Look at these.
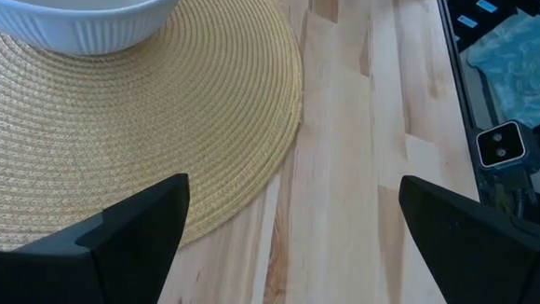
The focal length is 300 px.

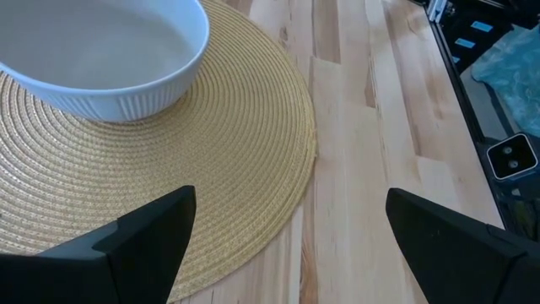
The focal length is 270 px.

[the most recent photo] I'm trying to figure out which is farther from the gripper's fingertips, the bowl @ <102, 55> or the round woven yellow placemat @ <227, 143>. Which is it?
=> The bowl
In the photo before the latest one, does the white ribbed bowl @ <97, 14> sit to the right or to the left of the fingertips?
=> Left
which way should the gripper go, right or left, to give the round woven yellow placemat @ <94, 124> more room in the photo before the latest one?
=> Right
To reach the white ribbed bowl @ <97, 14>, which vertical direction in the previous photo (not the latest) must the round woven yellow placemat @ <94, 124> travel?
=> Up
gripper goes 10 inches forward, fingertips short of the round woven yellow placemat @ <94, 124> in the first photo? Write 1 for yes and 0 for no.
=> 0
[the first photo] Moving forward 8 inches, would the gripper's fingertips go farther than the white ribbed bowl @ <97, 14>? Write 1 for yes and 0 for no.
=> 1
